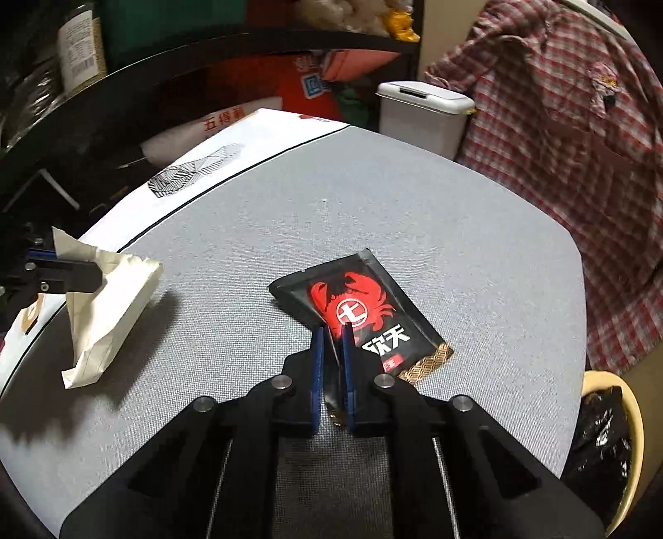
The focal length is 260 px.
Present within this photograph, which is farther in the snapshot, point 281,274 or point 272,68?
point 272,68

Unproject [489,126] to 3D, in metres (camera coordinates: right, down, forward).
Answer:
(0.422, -0.389, 0.503)

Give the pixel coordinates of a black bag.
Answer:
[609, 415]

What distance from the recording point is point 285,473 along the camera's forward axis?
8.8cm

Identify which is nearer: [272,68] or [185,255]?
[185,255]

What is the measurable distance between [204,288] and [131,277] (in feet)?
0.177

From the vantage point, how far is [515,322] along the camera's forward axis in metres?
0.136

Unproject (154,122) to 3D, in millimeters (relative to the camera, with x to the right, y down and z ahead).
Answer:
(-267, -225, 264)

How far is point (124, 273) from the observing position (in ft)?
0.337

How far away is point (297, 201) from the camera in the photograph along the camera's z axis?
0.676 ft

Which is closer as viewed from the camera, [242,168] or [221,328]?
[221,328]

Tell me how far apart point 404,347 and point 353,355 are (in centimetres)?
4.1

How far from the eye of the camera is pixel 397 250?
17.3 centimetres

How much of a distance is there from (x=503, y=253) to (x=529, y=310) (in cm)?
5.5

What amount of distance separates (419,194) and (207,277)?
7.48 inches

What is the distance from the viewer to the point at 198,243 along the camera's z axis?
0.577 feet

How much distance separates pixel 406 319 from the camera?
13.3cm

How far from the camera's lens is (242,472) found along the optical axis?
0.139ft

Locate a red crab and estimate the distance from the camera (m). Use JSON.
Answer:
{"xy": [356, 299], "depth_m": 0.137}
